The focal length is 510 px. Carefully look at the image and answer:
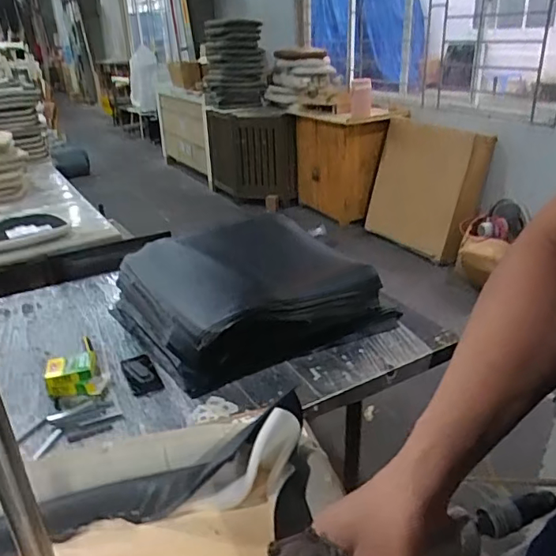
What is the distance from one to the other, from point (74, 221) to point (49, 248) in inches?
10.85

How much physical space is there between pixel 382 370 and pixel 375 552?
1.00 metres

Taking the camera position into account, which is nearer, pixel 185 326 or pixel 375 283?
pixel 185 326

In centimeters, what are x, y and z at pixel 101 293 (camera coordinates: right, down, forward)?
(-61.6, 5.4, 178.6)

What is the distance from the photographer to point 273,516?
576mm

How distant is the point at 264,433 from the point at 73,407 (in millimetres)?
850

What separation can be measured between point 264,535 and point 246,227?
1306mm

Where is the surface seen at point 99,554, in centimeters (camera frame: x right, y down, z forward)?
(-18.6, 28.8, 53.4)

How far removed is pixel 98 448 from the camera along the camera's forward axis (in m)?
0.63

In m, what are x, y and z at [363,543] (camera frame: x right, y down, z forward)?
(0.064, 0.198, 0.381)

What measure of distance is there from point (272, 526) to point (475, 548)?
0.23m

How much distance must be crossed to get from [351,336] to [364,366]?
0.14 metres

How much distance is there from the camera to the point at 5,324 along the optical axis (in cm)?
161.8

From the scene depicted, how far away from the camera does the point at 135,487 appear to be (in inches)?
24.37

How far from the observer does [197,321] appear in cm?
127.1

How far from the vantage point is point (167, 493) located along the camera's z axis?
0.60 meters

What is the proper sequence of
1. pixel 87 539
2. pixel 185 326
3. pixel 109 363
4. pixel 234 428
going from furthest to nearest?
1. pixel 109 363
2. pixel 185 326
3. pixel 234 428
4. pixel 87 539

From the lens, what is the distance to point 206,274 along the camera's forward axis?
1488mm

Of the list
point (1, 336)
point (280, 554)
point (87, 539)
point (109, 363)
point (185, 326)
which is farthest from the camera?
point (1, 336)

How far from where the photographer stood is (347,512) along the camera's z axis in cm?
40.1

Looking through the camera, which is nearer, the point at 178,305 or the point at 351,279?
the point at 178,305

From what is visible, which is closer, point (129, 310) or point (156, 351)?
point (156, 351)

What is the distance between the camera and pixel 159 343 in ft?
4.66
